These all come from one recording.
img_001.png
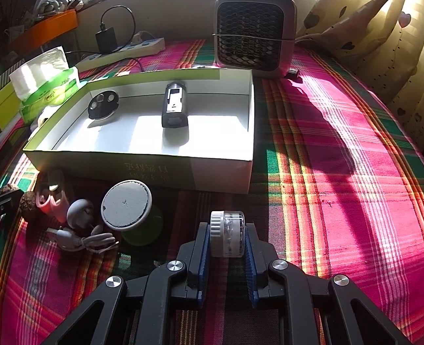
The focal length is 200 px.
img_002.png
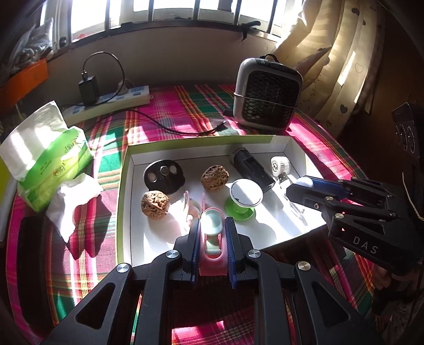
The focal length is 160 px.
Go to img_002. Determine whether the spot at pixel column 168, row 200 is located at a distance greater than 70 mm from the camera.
Yes.
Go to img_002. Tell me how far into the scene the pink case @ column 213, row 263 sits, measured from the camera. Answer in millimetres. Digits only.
92
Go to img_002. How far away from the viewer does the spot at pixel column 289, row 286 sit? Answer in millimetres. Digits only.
61
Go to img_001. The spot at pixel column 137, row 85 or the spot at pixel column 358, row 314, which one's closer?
spot at pixel column 358, row 314
